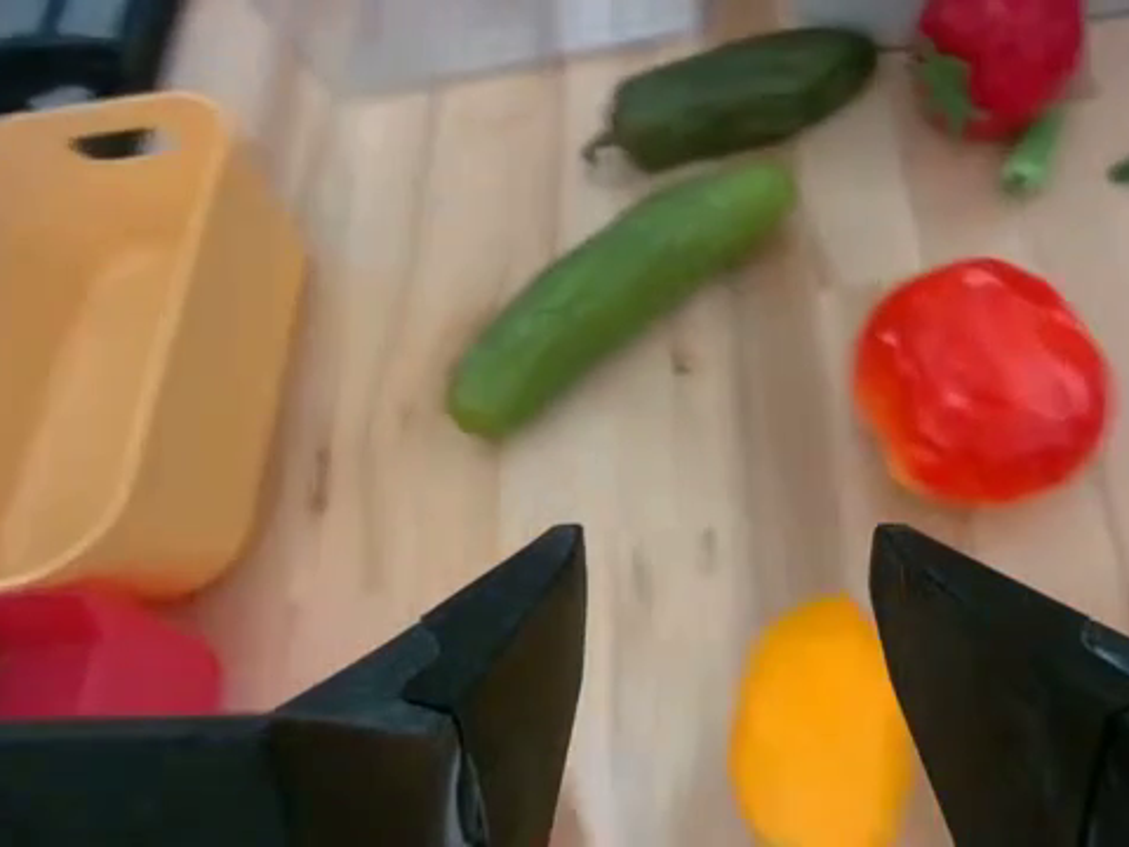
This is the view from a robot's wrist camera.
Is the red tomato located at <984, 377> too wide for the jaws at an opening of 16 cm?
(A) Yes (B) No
(B)
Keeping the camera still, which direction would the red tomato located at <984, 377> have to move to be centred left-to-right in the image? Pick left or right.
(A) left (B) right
(A)
